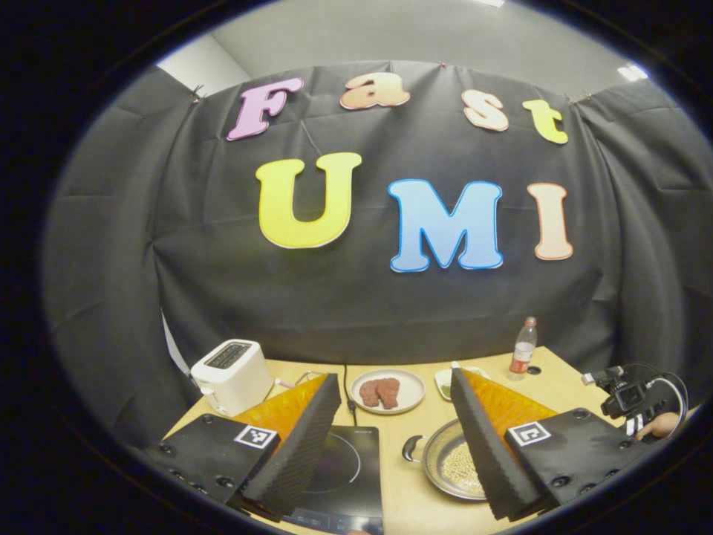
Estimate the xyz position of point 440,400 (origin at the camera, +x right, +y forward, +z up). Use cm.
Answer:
(22.0, 53.2, -42.4)

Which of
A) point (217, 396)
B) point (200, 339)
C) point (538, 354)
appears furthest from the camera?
point (200, 339)

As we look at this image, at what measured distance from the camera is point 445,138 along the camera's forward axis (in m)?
0.654

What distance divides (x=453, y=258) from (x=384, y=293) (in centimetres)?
25.5

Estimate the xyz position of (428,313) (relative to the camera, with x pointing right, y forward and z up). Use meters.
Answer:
(0.234, 0.737, -0.171)

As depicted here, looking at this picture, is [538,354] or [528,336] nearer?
[528,336]

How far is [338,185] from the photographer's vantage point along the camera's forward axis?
27.98 inches

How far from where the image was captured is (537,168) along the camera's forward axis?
0.620 m

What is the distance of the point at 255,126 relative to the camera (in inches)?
28.95

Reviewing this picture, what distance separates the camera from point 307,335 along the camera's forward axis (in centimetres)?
79.6

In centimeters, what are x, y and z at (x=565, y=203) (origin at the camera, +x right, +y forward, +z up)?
(78.5, 61.3, 28.8)

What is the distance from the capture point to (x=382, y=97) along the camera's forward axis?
2.205 feet

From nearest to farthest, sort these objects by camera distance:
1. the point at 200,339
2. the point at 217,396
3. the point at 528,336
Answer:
the point at 217,396, the point at 528,336, the point at 200,339

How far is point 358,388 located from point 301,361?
11.37 inches

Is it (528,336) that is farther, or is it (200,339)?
(200,339)

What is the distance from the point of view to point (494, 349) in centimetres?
71.6

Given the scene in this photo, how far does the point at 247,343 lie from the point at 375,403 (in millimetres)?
423

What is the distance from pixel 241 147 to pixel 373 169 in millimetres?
536

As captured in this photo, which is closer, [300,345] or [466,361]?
[466,361]

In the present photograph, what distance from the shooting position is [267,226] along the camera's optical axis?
745 mm

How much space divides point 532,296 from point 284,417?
2.902ft

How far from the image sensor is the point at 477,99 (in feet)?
2.012

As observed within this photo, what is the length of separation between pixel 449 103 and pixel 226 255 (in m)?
1.031
